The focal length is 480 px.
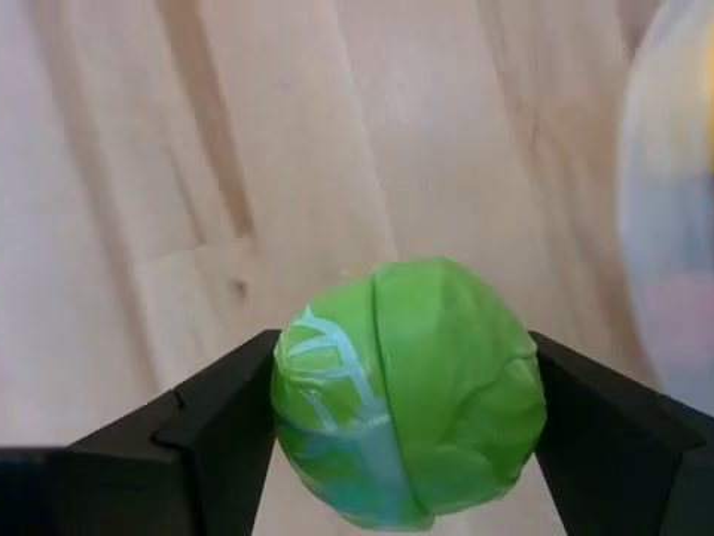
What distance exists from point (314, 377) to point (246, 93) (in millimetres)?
111

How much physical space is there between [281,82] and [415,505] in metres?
0.131

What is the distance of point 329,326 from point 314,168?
8.5cm

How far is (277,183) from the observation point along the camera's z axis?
158mm

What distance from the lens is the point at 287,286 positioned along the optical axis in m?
0.158

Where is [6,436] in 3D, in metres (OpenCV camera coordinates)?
(-0.115, 0.056, 0.158)

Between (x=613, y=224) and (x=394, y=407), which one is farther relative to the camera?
(x=613, y=224)

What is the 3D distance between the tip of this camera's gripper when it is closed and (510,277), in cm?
6.5

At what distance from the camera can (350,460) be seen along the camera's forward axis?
0.082 metres

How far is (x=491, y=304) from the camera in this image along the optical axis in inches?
3.43

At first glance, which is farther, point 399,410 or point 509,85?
point 509,85

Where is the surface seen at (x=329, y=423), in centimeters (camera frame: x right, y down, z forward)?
(-0.5, 2.6, 8.1)

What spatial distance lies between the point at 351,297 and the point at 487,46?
11.3cm

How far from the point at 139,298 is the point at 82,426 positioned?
0.046 meters

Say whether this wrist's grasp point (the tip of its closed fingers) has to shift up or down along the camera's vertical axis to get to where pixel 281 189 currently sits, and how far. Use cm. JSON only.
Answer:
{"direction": "up", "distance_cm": 4.6}

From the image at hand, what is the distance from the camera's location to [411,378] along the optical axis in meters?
0.078

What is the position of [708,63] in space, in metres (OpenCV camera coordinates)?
(0.087, -0.051, 0.117)

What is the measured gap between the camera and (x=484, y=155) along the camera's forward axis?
0.518ft

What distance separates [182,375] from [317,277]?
5.5 centimetres

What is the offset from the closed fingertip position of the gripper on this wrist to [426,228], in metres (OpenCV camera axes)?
(0.011, -0.033, 0.049)

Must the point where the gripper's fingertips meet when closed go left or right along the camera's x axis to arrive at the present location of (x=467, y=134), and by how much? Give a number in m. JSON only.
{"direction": "right", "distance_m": 0.024}

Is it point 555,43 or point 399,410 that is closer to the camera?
point 399,410

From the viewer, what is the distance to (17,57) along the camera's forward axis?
0.518 ft

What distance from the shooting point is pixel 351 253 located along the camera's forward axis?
0.519 ft

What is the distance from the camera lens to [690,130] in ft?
0.403
